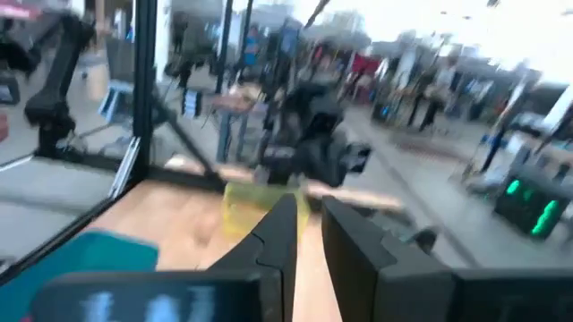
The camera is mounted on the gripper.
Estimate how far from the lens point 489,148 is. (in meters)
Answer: Approximately 4.1 m.
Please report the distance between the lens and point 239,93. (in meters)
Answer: 2.2 m.
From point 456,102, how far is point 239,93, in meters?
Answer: Close to 4.3 m.
